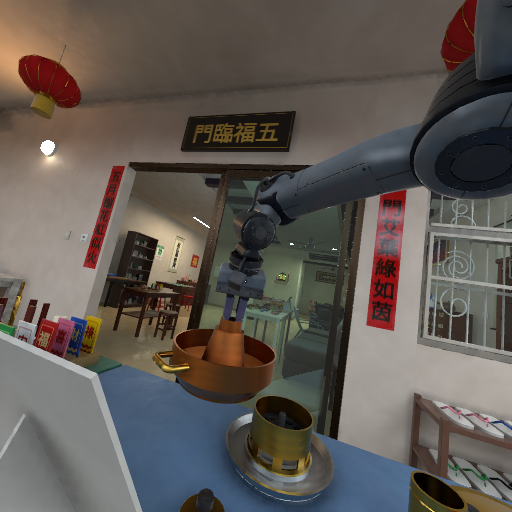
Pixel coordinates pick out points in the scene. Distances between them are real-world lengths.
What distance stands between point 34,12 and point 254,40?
6.086ft

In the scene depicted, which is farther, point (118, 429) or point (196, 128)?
point (196, 128)

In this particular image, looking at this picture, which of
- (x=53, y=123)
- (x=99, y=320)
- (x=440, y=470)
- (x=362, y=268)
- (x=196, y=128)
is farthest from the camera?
(x=53, y=123)

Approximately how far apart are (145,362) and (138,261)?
4.119 m

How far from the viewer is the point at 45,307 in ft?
2.431

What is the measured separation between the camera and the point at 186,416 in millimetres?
496

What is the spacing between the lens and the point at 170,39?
1804 mm

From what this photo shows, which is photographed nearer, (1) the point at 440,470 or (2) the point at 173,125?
(1) the point at 440,470

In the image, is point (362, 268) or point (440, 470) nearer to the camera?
point (440, 470)

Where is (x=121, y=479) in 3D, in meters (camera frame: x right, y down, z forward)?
(-0.078, 0.130, 0.126)

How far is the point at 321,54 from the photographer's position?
5.598ft

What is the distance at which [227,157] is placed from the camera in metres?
2.045

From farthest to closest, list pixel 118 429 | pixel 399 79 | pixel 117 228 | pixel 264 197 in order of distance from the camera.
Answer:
pixel 117 228
pixel 399 79
pixel 118 429
pixel 264 197

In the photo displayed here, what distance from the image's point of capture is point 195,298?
6.319ft

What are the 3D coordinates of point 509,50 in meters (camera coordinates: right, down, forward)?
(0.148, -0.120, 0.126)

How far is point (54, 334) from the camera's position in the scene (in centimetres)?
55.3

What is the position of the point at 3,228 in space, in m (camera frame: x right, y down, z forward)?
(-3.165, -0.345, 2.709)

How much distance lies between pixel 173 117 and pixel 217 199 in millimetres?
1111

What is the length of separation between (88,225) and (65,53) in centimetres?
166.2

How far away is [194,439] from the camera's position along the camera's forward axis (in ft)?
1.413

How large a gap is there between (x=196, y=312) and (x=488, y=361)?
6.515ft

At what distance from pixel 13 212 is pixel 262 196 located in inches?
152.34

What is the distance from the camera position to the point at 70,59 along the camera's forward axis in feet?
7.102
